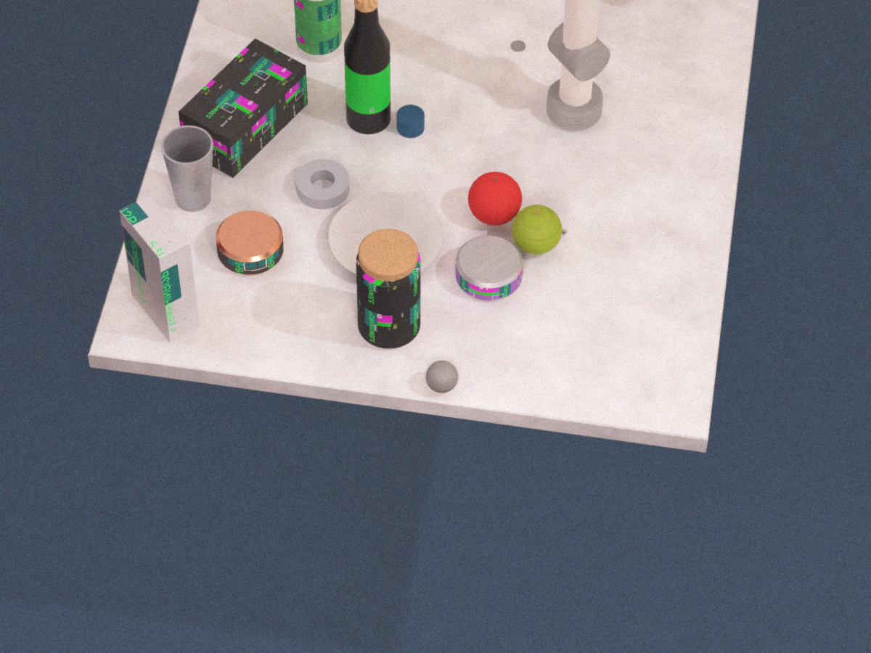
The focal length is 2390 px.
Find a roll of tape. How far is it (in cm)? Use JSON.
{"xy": [322, 173], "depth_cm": 313.1}
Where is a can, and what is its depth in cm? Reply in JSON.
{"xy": [488, 268], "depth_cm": 300.9}
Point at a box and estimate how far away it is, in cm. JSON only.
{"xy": [160, 268], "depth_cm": 285.9}
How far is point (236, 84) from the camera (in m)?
3.139
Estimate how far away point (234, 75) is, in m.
3.148
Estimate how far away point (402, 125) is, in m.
3.171
